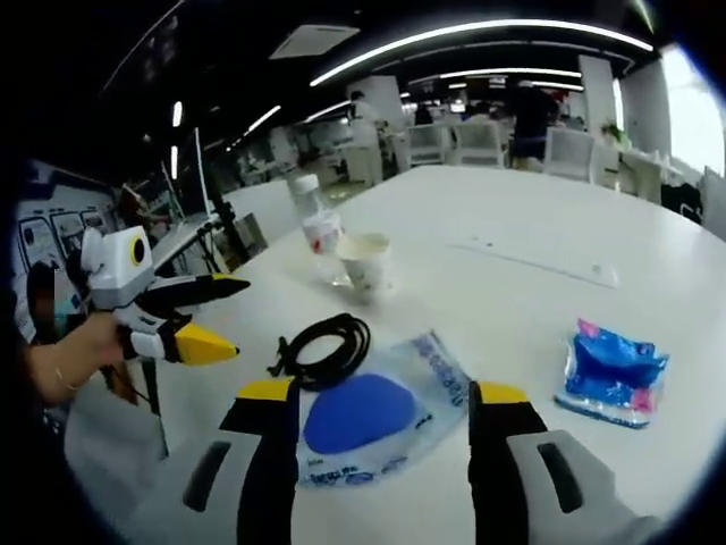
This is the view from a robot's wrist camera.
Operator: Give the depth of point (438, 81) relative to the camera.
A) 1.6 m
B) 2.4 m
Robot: B
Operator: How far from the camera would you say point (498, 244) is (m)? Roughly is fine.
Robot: 0.4 m.
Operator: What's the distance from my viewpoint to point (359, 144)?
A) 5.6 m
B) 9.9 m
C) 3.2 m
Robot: C
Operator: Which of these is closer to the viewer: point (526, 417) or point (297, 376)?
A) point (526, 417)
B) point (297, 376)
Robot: A
